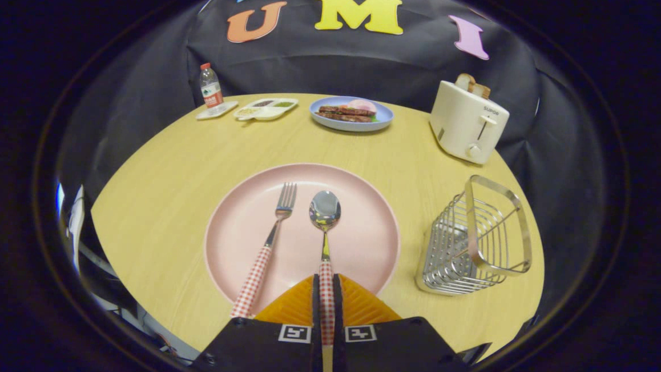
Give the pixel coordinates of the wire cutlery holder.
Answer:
[476, 242]

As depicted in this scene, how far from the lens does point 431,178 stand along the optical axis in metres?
0.270

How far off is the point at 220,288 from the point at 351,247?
136mm

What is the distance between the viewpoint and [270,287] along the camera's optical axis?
13.5 centimetres

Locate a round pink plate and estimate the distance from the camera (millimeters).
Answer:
(236, 227), 181 millimeters

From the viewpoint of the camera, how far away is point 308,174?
0.773 feet

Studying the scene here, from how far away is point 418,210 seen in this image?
22.0cm

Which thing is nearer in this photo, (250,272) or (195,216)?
(250,272)

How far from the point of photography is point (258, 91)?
682 mm

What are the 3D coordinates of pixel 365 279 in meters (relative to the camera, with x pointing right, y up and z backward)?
(0.031, -0.095, -0.143)

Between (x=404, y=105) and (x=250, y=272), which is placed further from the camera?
(x=404, y=105)

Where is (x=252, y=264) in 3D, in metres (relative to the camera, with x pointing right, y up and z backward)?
(-0.076, -0.085, -0.151)

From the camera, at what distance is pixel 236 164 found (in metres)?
0.276

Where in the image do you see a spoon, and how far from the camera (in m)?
[325,227], 0.188 m

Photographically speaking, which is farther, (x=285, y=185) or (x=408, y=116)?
(x=408, y=116)

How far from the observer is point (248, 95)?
60.4 cm

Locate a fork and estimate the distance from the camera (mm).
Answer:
[270, 239], 170 mm

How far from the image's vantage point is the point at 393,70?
20.57 inches

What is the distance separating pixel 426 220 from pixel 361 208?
8.9 cm

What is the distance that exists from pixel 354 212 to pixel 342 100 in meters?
0.397

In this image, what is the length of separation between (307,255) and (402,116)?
0.483 m
